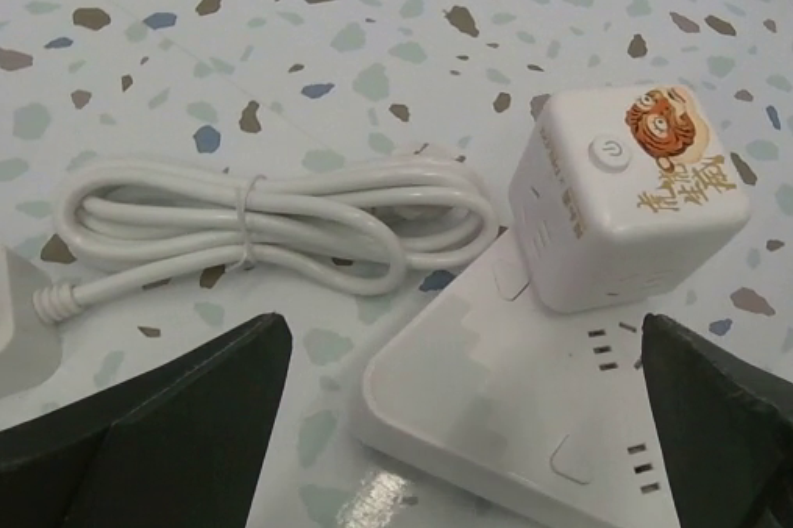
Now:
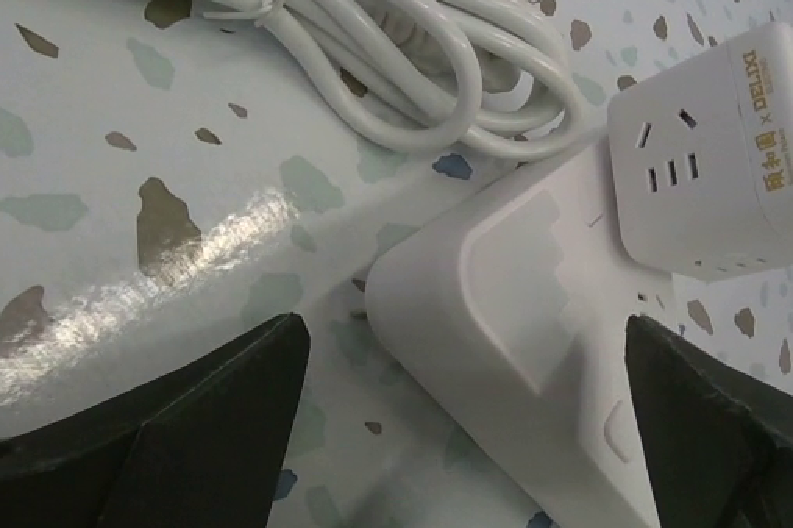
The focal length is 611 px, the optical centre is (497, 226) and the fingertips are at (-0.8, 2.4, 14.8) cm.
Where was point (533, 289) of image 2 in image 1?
[448, 377]
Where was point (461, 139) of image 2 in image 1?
[412, 269]
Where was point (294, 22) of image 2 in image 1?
[274, 249]
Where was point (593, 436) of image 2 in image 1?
[537, 473]
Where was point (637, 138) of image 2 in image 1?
[522, 216]
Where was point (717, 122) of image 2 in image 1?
[546, 190]
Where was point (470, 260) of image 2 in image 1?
[372, 381]
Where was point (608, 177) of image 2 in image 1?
[522, 253]
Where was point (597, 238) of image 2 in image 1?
[523, 306]
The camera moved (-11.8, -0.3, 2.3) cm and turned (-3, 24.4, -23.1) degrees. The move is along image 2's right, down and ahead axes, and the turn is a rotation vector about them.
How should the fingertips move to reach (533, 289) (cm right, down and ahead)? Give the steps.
Match in image 1: (448, 377)
Lens distortion: small
With the camera's turn undone = (448, 377) rotated by (3, -24.4, 23.1) degrees = (107, 272)
Disparity in x = 107 - 533 = -426 px
Pixels from centre = 107 - 497 = -390 px
Depth = (focal length × move right - pixels from centre × move ahead) / disparity = (611 × (-11.8) - (-390) × 2.3) / (-426) = (-7209.8 - (-897)) / (-426) = -6312.8 / (-426) = 14.8 cm
Right of the camera = (x - centre x) × depth / focal length = (533 - 497) × 14.8 / 611 = 0.9 cm
Down from the camera = (y - centre y) × depth / focal length = (289 - 226) × 14.8 / 611 = 1.5 cm
From the fingertips = (right, down, depth) - fingertips = (0.9, 1.5, 14.8) - (-0.8, 2.4, 14.8) = (1.7, -0.9, 0.0) cm
Between the fingers? maybe
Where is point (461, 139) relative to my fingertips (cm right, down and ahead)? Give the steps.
Match in image 1: (412, 269)
Lens distortion: small
With the camera's turn undone = (412, 269) rotated by (3, -24.4, 23.1) degrees = (113, 140)
Disparity in x = 113 - 461 = -348 px
Pixels from centre = 113 - 497 = -384 px
Depth = (focal length × move right - pixels from centre × move ahead) / disparity = (611 × (-11.8) - (-384) × 2.3) / (-348) = (-7209.8 - (-883.2)) / (-348) = -6326.6 / (-348) = 18.2 cm
Right of the camera = (x - centre x) × depth / focal length = (461 - 497) × 18.2 / 611 = -1.1 cm
Down from the camera = (y - centre y) × depth / focal length = (139 - 226) × 18.2 / 611 = -2.6 cm
From the fingertips = (right, down, depth) - fingertips = (-1.1, -2.6, 18.2) - (-0.8, 2.4, 14.8) = (-0.3, -5.0, 3.4) cm
Between the fingers? no
